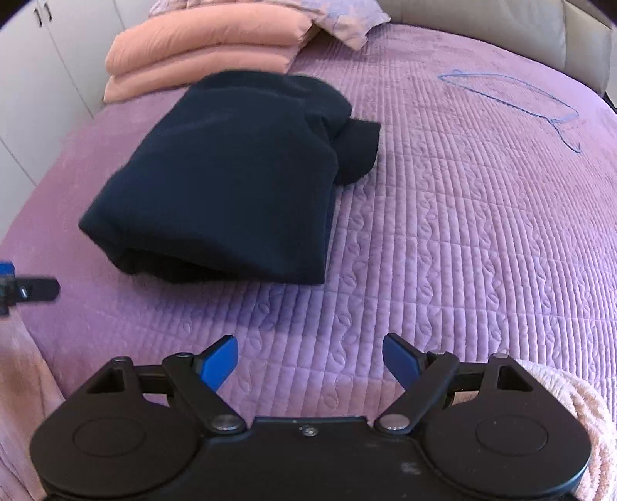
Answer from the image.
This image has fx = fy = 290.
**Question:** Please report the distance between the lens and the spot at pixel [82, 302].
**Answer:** About 9.7 inches.

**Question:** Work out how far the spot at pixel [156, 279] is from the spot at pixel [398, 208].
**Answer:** About 10.0 inches.

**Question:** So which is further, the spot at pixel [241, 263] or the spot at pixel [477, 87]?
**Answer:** The spot at pixel [477, 87].

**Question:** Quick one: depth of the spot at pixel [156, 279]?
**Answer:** About 10.1 inches.

